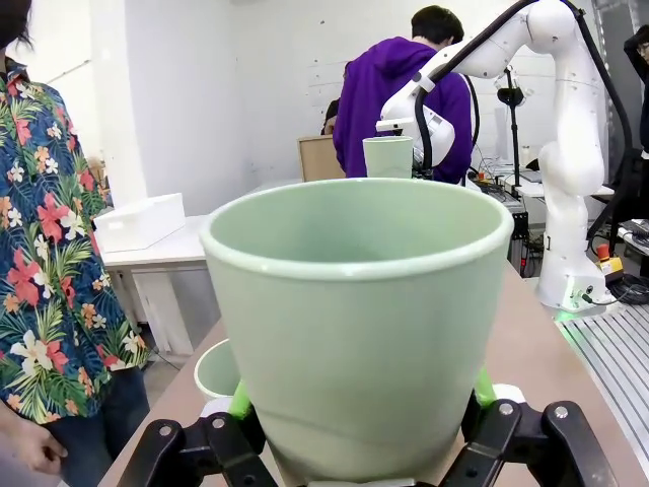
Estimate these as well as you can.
### camera to the spot at pixel <117, 435> distance pls
0.643 metres

### Roughly how far is the spot at pixel <275, 341> from the spot at pixel <117, 435> in the actual scene?
0.828 metres

### Quick one: the spot at pixel <457, 367> nearer the lens than the spot at pixel <131, 71>? True or false?
true

### Where along the depth axis is the spot at pixel <241, 292>, counting from the camera?
0.067 metres

### Is the spot at pixel <526, 79> or the spot at pixel <123, 426> the nearer one?
the spot at pixel <123, 426>

### Need depth of the spot at pixel <275, 341> from the camera.
0.068 metres

### What's the as-the-crow-flies distance from the spot at pixel <123, 426> to the spot at pixel <526, 79>?
3.748 metres

